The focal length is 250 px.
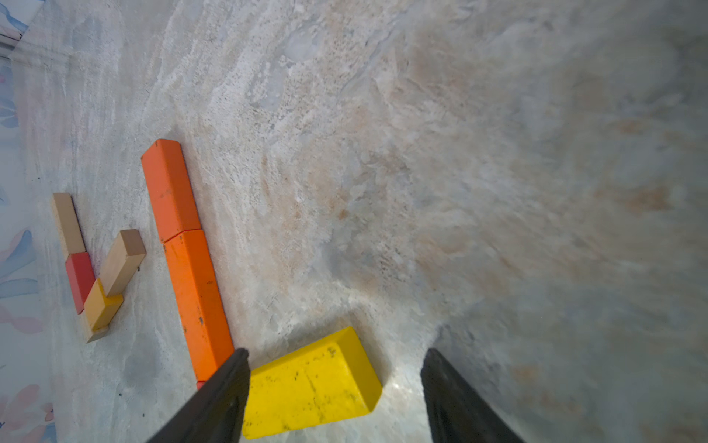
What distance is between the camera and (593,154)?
72 millimetres

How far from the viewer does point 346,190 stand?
114 millimetres

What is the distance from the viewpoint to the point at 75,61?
0.266 m

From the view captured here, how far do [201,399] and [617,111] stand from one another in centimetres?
13.8

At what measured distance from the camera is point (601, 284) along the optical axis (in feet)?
0.242

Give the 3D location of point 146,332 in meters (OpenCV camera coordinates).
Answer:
(-0.176, 0.096, 0.229)

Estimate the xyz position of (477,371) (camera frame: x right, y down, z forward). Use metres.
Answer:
(0.052, 0.052, 0.092)

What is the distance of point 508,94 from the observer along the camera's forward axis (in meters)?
0.081

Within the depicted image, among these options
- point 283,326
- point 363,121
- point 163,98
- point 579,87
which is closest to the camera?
point 579,87

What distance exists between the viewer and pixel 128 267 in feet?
0.715

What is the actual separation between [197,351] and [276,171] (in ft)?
0.397

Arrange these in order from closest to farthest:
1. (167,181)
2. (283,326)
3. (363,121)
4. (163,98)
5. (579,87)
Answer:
(579,87) < (363,121) < (283,326) < (167,181) < (163,98)

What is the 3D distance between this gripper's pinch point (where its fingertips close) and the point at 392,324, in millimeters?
28

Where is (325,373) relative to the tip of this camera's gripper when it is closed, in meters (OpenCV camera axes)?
(-0.006, 0.012, 0.014)

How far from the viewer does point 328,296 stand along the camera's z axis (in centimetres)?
12.4

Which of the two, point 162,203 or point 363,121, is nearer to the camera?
point 363,121

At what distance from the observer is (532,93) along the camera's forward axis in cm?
7.8

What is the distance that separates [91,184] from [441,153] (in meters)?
0.353

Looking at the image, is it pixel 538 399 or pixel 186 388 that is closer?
pixel 538 399

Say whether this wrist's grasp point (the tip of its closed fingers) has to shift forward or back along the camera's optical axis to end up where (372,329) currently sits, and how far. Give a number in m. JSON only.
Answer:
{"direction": "forward", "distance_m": 0.017}

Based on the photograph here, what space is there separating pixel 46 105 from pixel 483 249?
52.8 cm

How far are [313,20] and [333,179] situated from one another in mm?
69

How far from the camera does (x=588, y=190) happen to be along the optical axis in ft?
0.241

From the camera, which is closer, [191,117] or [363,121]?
[363,121]

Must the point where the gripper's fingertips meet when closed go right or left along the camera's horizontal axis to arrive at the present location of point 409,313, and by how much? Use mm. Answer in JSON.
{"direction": "right", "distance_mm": 29}

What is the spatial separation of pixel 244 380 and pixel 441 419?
0.225 ft

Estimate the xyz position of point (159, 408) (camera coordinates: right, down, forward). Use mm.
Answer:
(-164, 160, 228)
